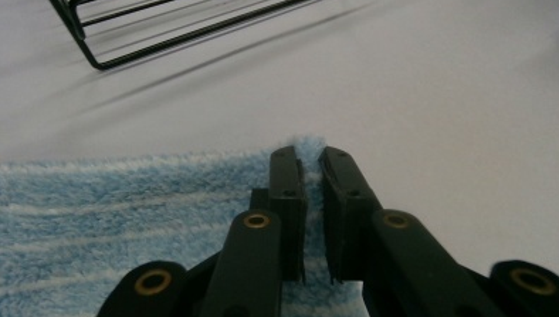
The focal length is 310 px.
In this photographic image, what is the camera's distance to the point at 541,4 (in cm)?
27.7

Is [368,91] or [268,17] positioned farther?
[268,17]

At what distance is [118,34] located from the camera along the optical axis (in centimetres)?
20.4

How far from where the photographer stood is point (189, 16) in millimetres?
220

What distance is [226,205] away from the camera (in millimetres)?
106

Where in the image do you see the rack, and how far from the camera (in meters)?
[189,20], 0.218 meters

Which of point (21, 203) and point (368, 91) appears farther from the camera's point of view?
point (368, 91)

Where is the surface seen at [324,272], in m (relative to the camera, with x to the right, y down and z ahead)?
(0.013, 0.033, 0.090)

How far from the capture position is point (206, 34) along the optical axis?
213mm

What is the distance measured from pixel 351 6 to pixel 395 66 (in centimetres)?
6.7

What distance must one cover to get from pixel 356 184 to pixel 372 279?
24mm

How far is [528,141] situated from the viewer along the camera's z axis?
0.20 meters

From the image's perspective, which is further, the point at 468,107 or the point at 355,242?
the point at 468,107

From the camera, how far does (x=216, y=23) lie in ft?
0.72

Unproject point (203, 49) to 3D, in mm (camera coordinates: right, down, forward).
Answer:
(-51, -74, 207)

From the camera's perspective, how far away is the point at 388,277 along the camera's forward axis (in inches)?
2.44

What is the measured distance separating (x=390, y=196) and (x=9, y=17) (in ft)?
0.88

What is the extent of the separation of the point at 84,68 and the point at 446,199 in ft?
0.75
